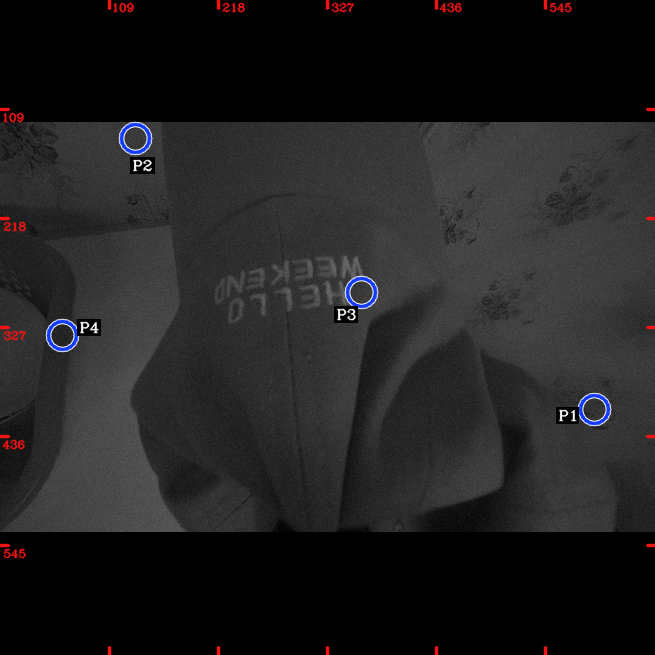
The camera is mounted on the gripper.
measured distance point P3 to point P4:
312 mm
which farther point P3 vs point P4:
Point P4
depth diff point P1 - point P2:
157 mm
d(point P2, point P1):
922 mm
